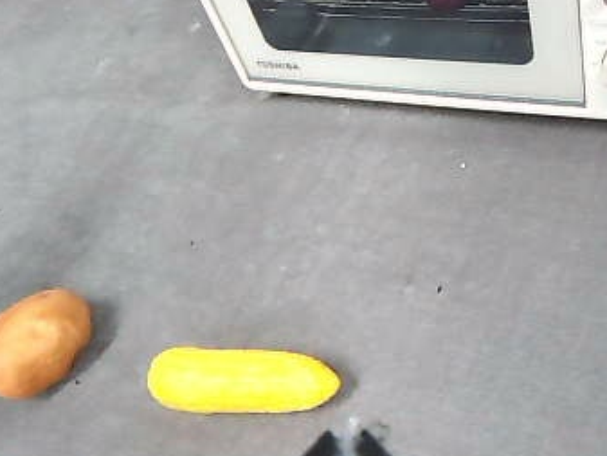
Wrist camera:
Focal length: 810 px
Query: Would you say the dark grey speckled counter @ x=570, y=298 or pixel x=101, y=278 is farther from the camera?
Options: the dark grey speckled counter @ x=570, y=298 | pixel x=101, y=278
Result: pixel x=101, y=278
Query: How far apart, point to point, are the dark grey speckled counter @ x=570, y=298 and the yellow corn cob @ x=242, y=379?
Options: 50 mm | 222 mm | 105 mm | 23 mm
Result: 222 mm
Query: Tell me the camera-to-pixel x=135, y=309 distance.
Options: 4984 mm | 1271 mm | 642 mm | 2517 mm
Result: 642 mm
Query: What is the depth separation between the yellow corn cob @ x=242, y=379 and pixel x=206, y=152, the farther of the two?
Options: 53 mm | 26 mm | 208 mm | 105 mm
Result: 208 mm
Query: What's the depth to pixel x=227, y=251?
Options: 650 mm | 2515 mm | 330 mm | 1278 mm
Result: 650 mm
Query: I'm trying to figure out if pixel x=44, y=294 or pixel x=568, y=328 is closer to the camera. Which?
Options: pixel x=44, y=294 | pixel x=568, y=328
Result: pixel x=568, y=328
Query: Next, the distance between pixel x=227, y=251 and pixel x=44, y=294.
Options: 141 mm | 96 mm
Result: 141 mm
